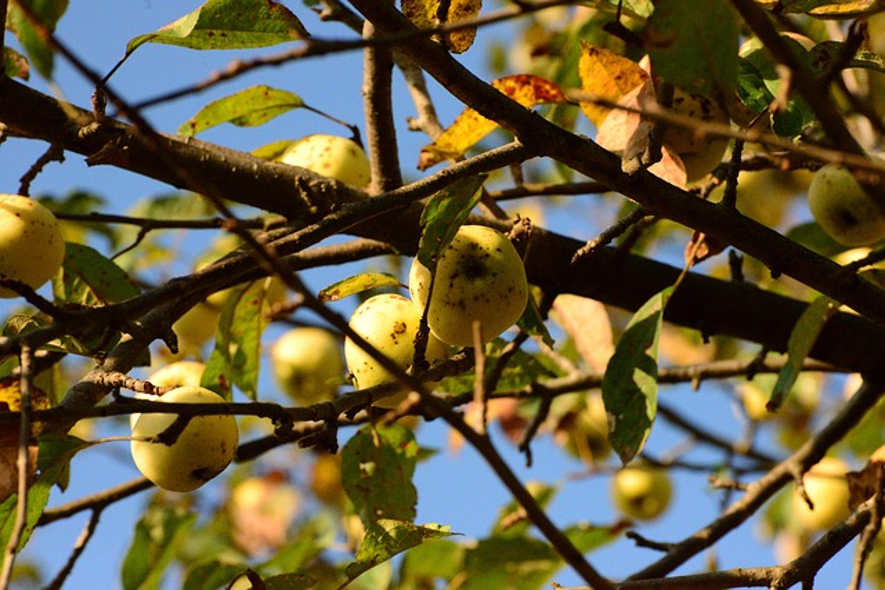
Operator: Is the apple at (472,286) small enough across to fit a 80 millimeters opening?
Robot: Yes
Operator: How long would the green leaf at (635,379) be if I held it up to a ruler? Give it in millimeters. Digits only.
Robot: 86
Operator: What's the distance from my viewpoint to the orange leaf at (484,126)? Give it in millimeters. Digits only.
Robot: 905
